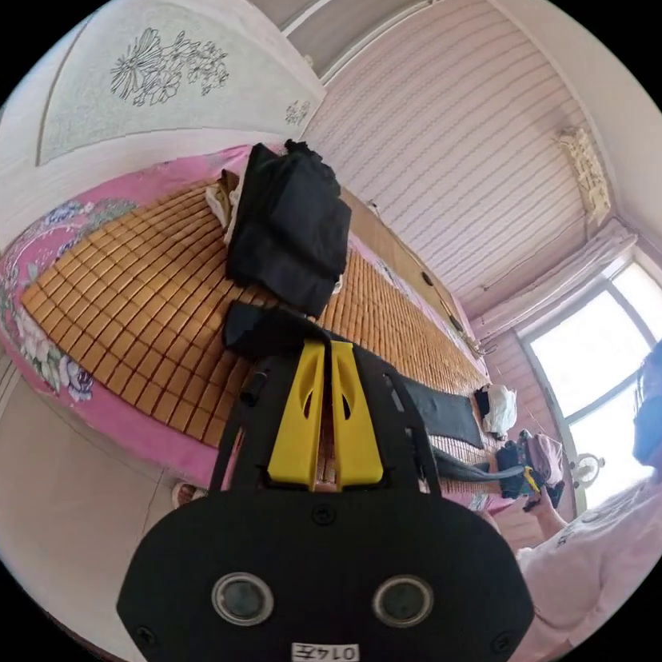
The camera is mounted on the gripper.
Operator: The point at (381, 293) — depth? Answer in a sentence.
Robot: From the lens, the point at (381, 293) is about 96.6 cm away.
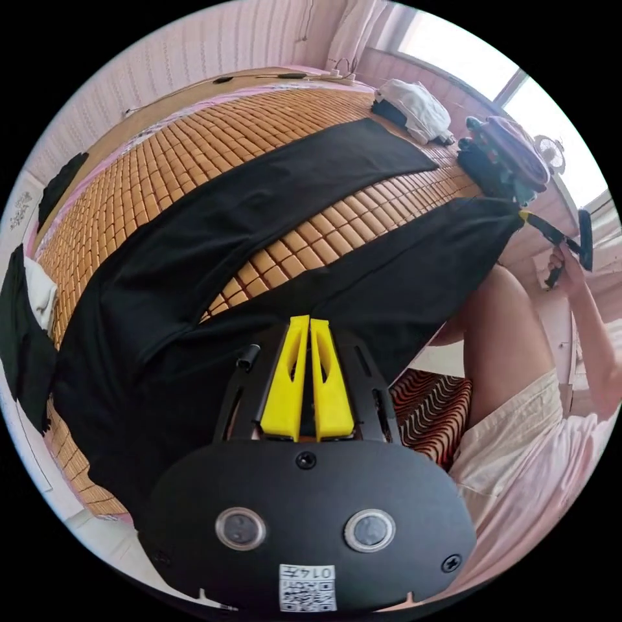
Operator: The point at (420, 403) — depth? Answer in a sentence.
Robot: From the lens, the point at (420, 403) is about 31.2 cm away.
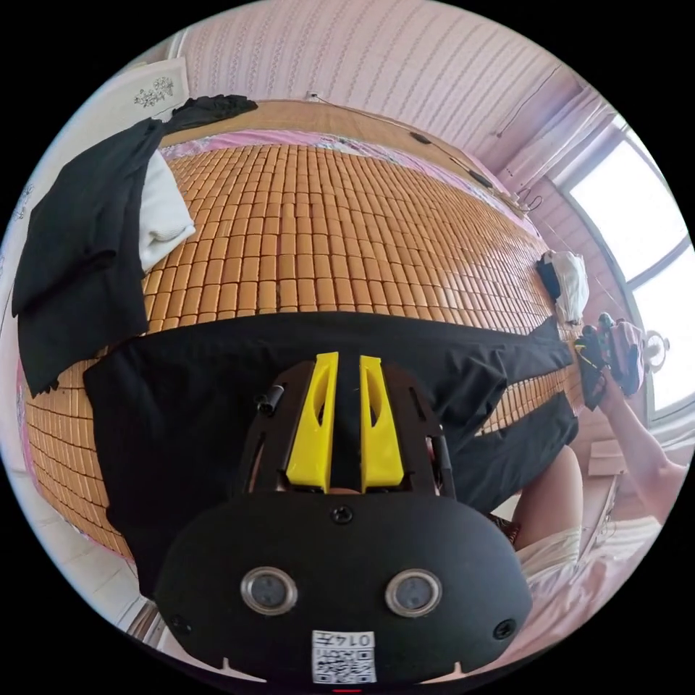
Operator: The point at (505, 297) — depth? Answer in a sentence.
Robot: From the lens, the point at (505, 297) is about 42.4 cm away.
